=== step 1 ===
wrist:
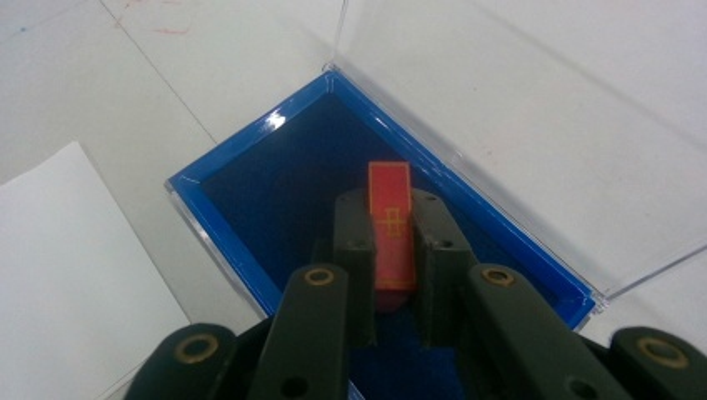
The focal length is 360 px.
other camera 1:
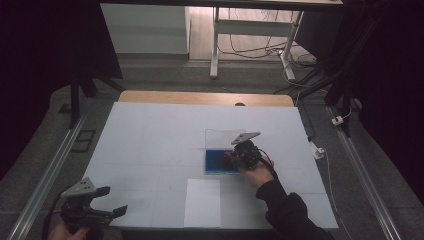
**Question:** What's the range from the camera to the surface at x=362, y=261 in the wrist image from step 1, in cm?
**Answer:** approximately 7.7 centimeters

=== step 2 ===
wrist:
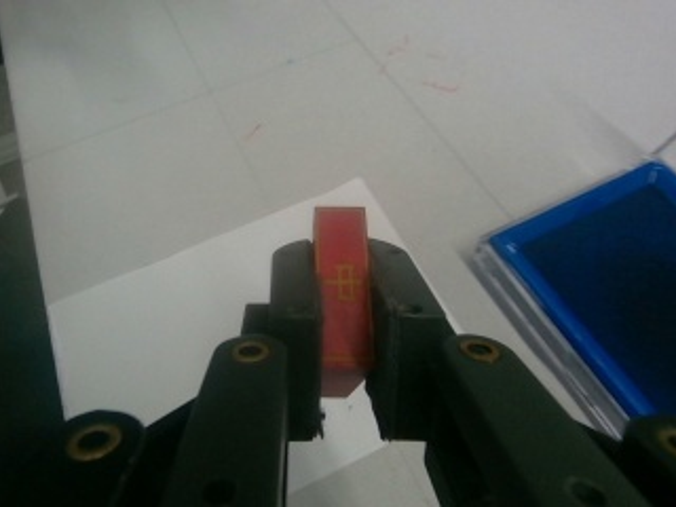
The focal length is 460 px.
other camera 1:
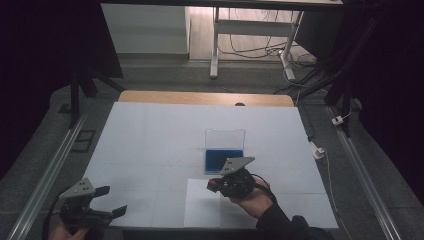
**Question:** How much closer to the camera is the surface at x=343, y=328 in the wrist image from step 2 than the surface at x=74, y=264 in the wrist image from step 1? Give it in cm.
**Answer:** 5.4 centimeters

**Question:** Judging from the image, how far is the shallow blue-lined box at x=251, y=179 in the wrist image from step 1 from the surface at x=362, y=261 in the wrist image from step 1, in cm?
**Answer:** approximately 7.6 centimeters

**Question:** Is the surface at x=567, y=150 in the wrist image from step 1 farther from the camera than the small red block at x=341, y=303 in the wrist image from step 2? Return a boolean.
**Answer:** true

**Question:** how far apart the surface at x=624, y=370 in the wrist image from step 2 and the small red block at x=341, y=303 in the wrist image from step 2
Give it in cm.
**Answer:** approximately 12.0 centimeters

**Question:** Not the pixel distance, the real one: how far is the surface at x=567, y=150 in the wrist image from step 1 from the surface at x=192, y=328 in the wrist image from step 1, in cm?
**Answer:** approximately 15.8 centimeters

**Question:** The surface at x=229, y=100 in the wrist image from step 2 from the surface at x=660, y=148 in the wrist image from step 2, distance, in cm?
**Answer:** approximately 21.2 centimeters

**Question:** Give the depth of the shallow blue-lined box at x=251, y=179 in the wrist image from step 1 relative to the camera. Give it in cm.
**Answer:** approximately 13.7 centimeters

